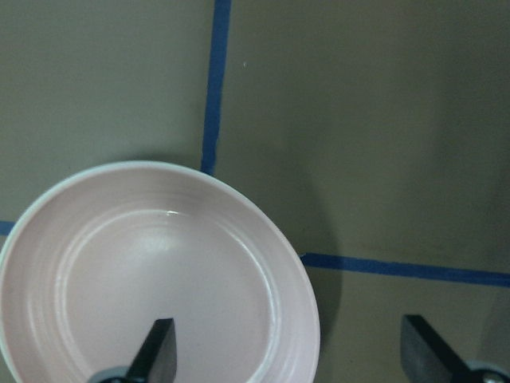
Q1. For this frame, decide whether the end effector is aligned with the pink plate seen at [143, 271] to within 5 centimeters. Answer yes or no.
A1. No.

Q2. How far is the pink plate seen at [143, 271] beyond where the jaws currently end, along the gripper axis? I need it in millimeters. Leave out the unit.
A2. 88

